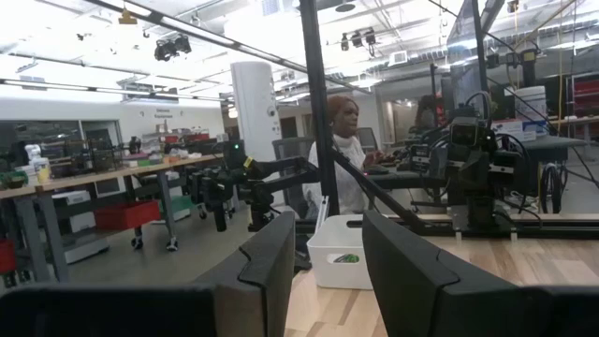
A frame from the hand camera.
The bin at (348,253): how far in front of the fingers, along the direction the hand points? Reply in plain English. The forward distance from the fingertips along the gripper's axis to the bin at (348,253) is 35 centimetres.
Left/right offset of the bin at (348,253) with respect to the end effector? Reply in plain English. Relative to the jaws, the side-to-side position of the bin at (348,253) is 7 centimetres right.
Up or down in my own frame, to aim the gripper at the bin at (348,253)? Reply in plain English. For pointing at the bin at (348,253), the required vertical shift in the end effector's frame is down.
